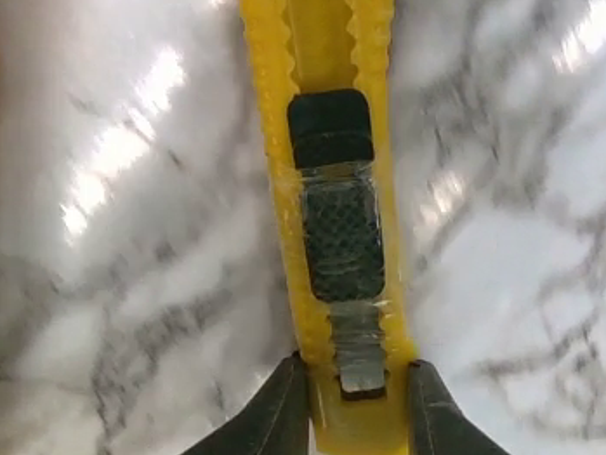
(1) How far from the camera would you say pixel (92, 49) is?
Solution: Around 0.128 metres.
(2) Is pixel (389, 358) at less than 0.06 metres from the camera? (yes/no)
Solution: No.
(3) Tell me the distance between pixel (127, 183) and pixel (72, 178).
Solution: Around 0.010 metres.
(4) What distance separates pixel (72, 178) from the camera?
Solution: Around 0.136 metres.
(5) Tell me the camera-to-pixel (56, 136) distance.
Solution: Around 0.134 metres.
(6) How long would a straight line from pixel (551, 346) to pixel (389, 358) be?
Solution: Around 0.042 metres.
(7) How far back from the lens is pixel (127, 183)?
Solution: Around 0.137 metres.
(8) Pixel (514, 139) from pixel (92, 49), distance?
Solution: Around 0.080 metres.
